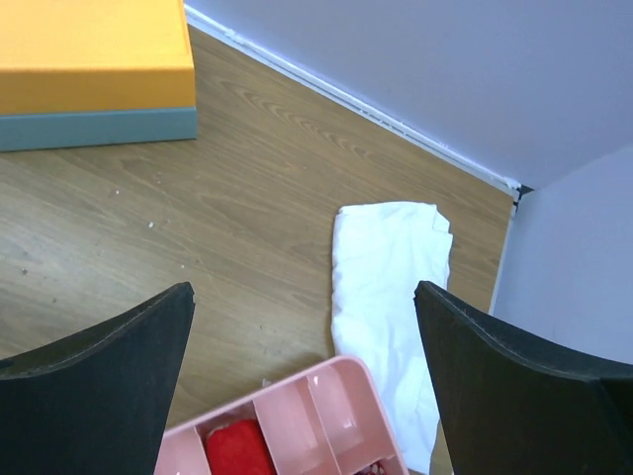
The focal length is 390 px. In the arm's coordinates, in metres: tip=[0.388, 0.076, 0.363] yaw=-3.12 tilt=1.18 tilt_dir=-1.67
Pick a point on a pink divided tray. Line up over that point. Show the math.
Pink divided tray: pixel (326, 417)
Where the gripper would land: (236, 337)
Offset right in the picture ≈ 0.111 m
Offset up in the picture ≈ -0.093 m
Picture right, in the arm's axes = (cos(yaw), sin(yaw)) = (cos(-3.12), sin(-3.12)) = (-1.000, -0.022)
Picture up, in the arm's axes = (-sin(yaw), cos(yaw)) = (0.022, -1.000)
Move = offset right × picture right + offset up × picture up = 0.111 × (-1.000, -0.022) + (-0.093) × (0.022, -1.000) = (-0.113, 0.091) m
Target = tip + move = (0.388, 0.076) + (-0.113, 0.091) = (0.275, 0.167) m
Distance to move = √((-0.113)² + 0.091²) = 0.145 m
Already lined up (within 0.02 m)? 0.145 ≥ 0.02, so no
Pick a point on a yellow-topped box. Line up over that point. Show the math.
Yellow-topped box: pixel (94, 45)
Where the gripper would land: (236, 337)
Offset right in the picture ≈ -0.158 m
Offset up in the picture ≈ 0.262 m
Picture right, in the arm's axes = (cos(yaw), sin(yaw)) = (cos(-3.12), sin(-3.12)) = (-1.000, -0.022)
Picture up, in the arm's axes = (-sin(yaw), cos(yaw)) = (0.022, -1.000)
Move = offset right × picture right + offset up × picture up = -0.158 × (-1.000, -0.022) + 0.262 × (0.022, -1.000) = (0.164, -0.259) m
Target = tip + move = (0.388, 0.076) + (0.164, -0.259) = (0.552, -0.183) m
Distance to move = √(0.164² + (-0.259)²) = 0.307 m
Already lined up (within 0.02 m)? 0.307 ≥ 0.02, so no
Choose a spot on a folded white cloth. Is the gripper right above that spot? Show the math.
Folded white cloth: pixel (386, 287)
Where the gripper would land: (236, 337)
Offset right in the picture ≈ 0.185 m
Offset up in the picture ≈ 0.062 m
Picture right, in the arm's axes = (cos(yaw), sin(yaw)) = (cos(-3.12), sin(-3.12)) = (-1.000, -0.022)
Picture up, in the arm's axes = (-sin(yaw), cos(yaw)) = (0.022, -1.000)
Move = offset right × picture right + offset up × picture up = 0.185 × (-1.000, -0.022) + 0.062 × (0.022, -1.000) = (-0.184, -0.066) m
Target = tip + move = (0.388, 0.076) + (-0.184, -0.066) = (0.204, 0.010) m
Distance to move = √((-0.184)² + (-0.066)²) = 0.195 m
Lined up (within 0.02 m)? 0.195 ≥ 0.02, so no
